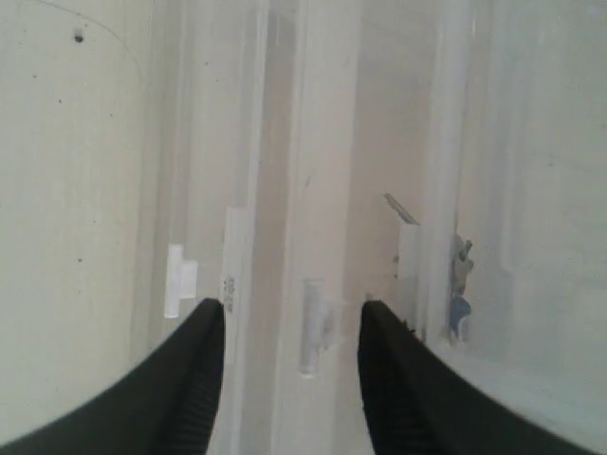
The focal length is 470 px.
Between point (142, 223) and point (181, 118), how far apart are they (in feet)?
0.179

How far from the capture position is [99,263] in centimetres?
20.5

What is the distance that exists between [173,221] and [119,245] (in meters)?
0.027

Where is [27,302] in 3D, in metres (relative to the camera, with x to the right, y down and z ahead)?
(-0.109, 0.037, 0.186)

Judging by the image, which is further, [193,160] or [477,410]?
[193,160]

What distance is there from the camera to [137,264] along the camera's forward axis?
21.8cm

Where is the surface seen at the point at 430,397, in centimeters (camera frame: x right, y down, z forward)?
(2.1, 3.0, 7.6)

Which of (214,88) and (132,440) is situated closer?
(132,440)

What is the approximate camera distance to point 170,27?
0.223 meters

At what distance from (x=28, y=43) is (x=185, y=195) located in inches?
3.50

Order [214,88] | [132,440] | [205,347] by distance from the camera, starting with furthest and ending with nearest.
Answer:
[214,88] > [205,347] > [132,440]

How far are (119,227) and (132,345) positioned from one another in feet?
0.182

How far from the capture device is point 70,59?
0.193 m

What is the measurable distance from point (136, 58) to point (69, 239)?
0.085 meters

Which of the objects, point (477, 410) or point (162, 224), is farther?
point (162, 224)

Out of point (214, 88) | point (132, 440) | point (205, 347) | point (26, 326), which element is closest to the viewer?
point (132, 440)

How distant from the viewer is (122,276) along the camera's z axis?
0.213 metres

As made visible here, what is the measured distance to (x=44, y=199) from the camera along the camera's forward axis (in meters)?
0.189

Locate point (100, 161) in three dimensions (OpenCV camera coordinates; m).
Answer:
(-0.088, -0.020, 0.204)

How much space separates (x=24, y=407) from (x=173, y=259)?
8.3 cm

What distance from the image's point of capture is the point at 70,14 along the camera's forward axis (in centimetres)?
19.2

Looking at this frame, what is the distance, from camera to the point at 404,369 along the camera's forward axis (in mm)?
85

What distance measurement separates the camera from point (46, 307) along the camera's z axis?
191 millimetres
